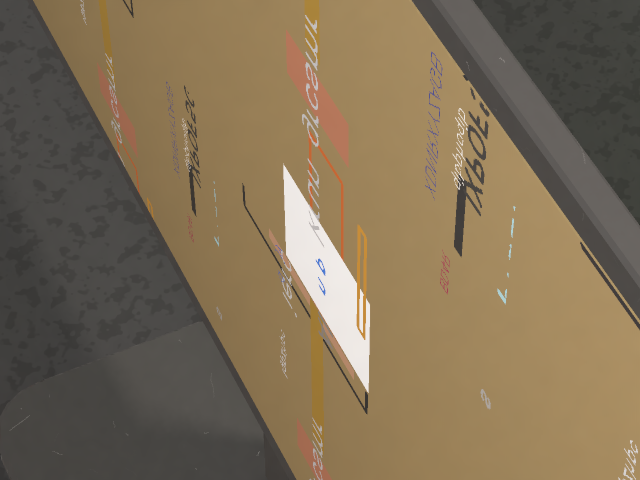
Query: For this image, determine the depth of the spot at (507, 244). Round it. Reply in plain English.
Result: The image puts the spot at (507, 244) at a depth of 46 centimetres.
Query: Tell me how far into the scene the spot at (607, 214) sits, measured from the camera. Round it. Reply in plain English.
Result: In this image, the depth of the spot at (607, 214) is roughly 41 centimetres.
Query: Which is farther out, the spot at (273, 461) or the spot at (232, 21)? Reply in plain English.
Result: Seen from the camera, of the spot at (273, 461) and the spot at (232, 21) the further one is the spot at (273, 461).
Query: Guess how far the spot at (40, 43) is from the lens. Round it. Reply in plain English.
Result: From where the picture was taken, the spot at (40, 43) is about 99 centimetres away.
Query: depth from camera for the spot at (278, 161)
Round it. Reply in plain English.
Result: From the lens, the spot at (278, 161) is about 61 centimetres away.
